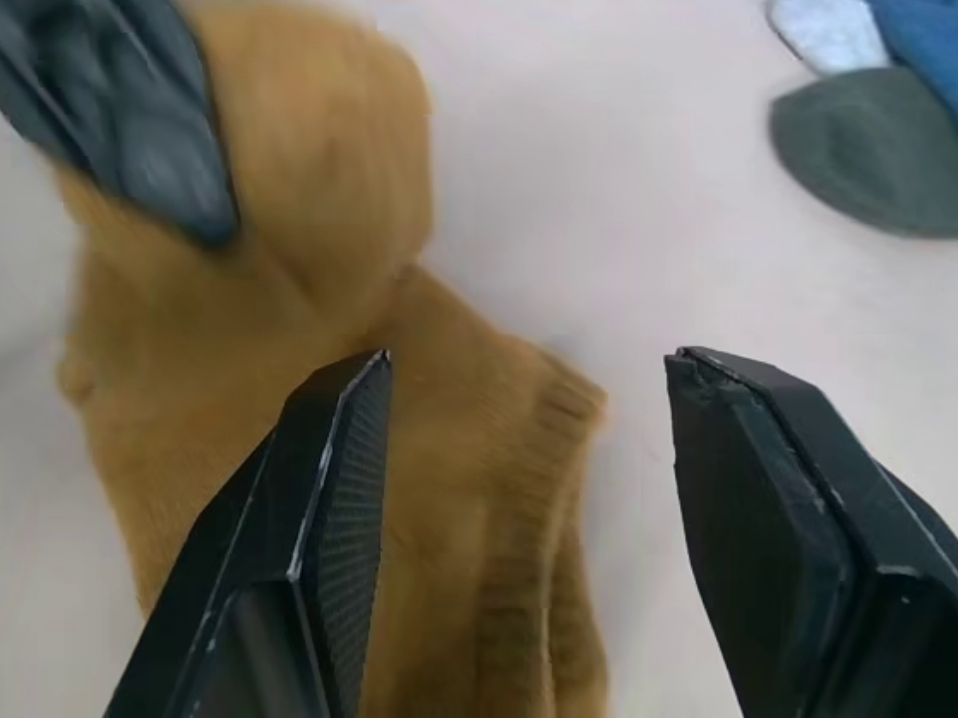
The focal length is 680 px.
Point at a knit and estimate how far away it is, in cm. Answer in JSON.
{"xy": [470, 485], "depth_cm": 13.0}
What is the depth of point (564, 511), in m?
0.131
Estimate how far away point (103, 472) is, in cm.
12.2
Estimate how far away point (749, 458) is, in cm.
7.0
